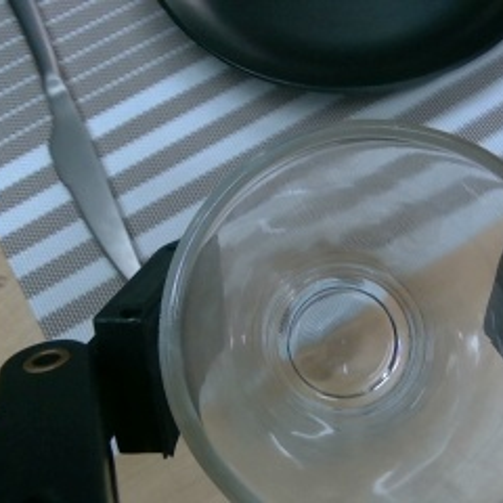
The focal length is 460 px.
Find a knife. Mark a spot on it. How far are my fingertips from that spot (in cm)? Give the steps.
Where the fingertips would meet: at (355, 282), depth: about 11.4 cm
Knife: at (74, 158), depth: about 22.4 cm
Forward = object depth - fingertip depth = 22.4 - 11.4 = 11.0 cm
Right of the fingertips: about -12.9 cm
Down from the fingertips: about -5.4 cm
Straight-line distance = sqrt(forward^2 + right^2 + down^2) = sqrt(11.0^2 + (-12.9)^2 + (-5.4)^2) = 17.8 cm
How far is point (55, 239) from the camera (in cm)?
21.7
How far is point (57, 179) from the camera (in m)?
0.224
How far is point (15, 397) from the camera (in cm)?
6.0
